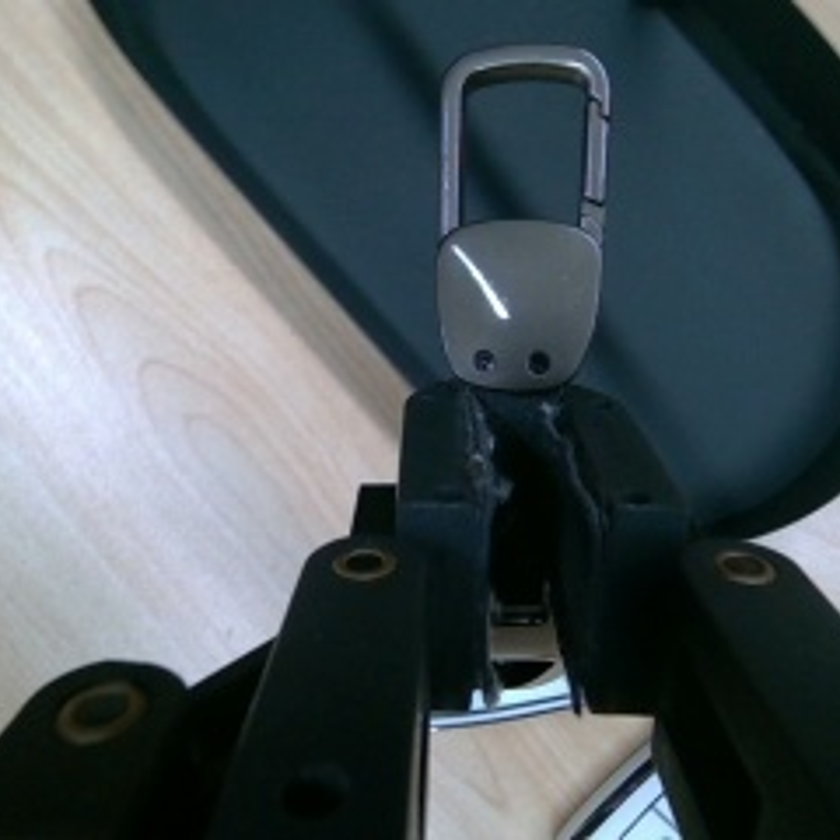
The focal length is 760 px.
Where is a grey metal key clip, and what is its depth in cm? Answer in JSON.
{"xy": [516, 264], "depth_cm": 11.0}
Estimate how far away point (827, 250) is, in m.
0.243
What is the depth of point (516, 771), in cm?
23.3
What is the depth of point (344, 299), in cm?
23.2
